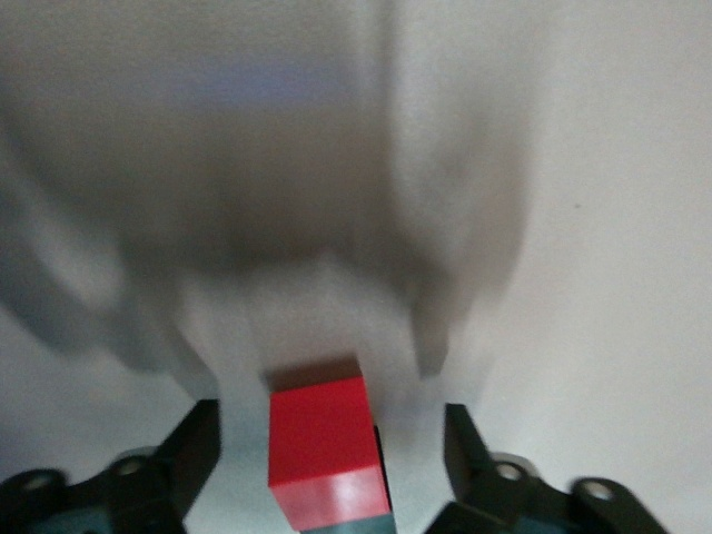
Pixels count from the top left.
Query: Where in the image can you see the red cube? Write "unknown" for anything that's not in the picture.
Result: (323, 445)
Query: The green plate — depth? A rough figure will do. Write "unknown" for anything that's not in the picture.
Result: unknown
